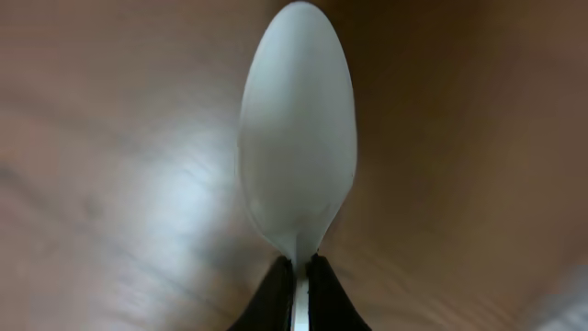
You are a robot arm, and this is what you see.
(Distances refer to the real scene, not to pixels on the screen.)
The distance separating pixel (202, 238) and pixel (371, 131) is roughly 5.0 in.
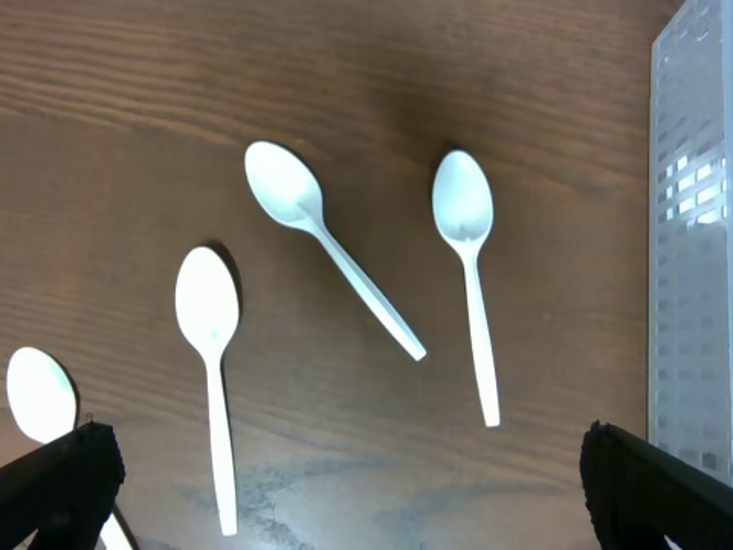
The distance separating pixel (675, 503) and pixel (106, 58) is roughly 15.6 in.
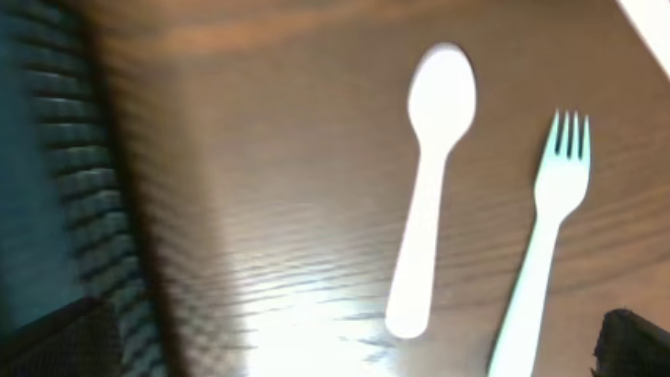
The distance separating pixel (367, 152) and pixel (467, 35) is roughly 3.3 in.
